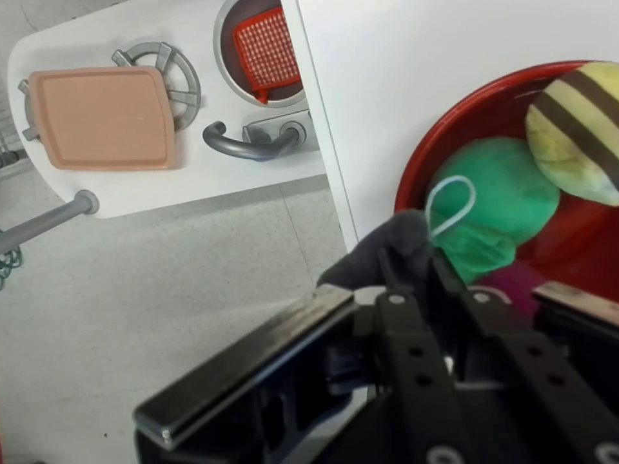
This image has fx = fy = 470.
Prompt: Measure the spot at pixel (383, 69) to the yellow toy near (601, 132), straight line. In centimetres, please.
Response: 13.2 cm

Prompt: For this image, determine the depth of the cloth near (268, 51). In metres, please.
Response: 0.687 m

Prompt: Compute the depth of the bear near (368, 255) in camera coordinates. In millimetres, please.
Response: 165 mm

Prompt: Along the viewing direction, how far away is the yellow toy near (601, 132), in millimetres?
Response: 173 mm

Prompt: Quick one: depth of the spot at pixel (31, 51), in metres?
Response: 0.727 m

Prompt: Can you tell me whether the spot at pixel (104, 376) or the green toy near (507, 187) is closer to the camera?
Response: The green toy near (507, 187)

